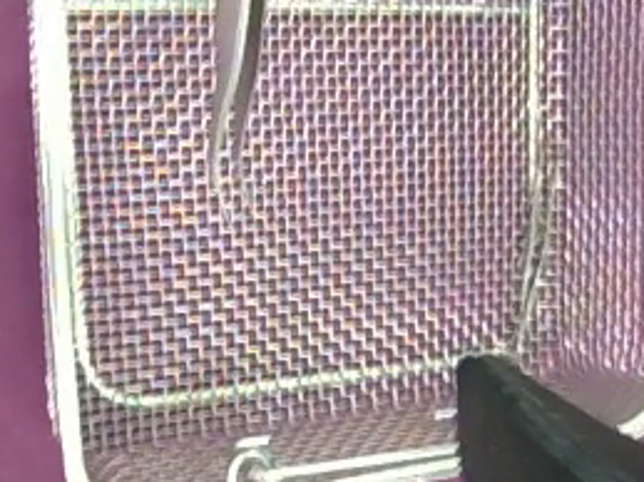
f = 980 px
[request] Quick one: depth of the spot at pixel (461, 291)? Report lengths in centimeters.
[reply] The depth is 44.0 cm.
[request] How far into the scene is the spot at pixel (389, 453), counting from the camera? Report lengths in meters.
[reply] About 0.358 m.
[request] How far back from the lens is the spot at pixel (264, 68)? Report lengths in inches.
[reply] Approximately 15.4 in.
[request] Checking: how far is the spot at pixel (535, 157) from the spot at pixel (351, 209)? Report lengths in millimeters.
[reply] Estimated: 93 mm.
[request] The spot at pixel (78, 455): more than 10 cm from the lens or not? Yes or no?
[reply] yes
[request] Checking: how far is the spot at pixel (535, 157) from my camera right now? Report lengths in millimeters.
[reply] Somewhere near 448 mm.
